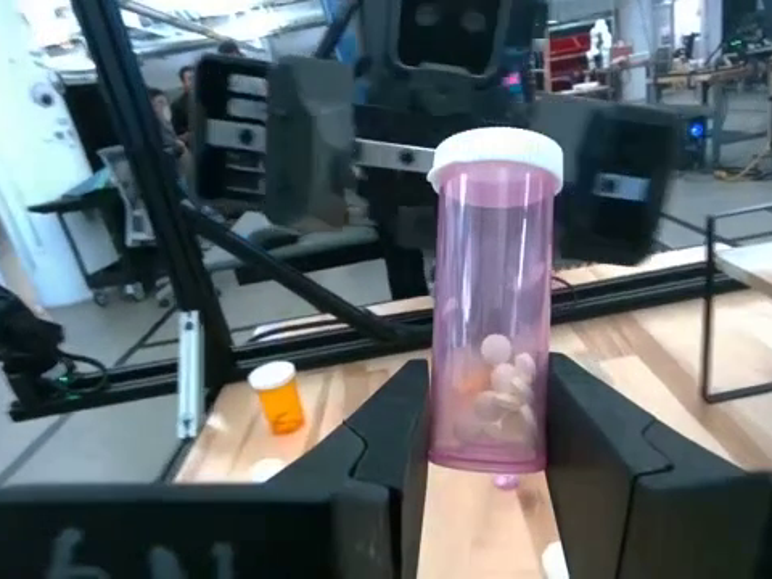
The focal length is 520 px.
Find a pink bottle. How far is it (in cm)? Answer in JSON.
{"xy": [492, 314], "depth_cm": 9.5}
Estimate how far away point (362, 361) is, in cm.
67.5
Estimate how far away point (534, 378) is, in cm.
9.5
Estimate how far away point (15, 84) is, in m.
3.465
